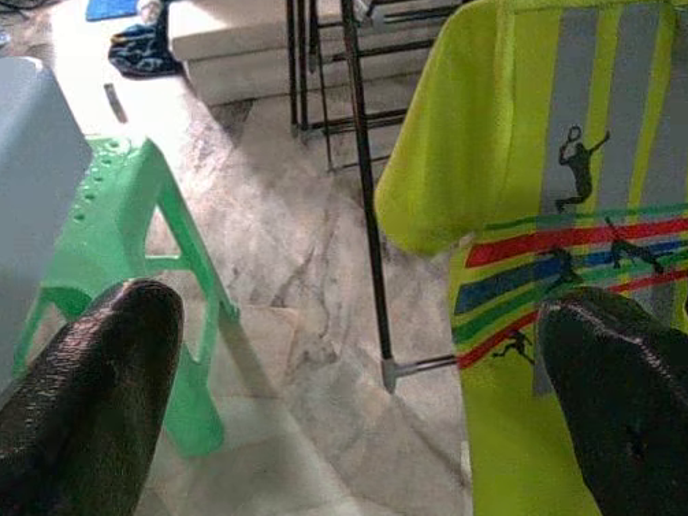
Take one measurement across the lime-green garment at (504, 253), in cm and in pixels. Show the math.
Real size ≈ 19.3 cm
Edge pixels: (386, 233), (683, 285)
Size in pixels = √((683 − 386)² + (285 − 233)²) = 302 px
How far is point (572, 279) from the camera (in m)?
0.348
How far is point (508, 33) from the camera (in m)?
0.297
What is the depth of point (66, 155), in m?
0.199
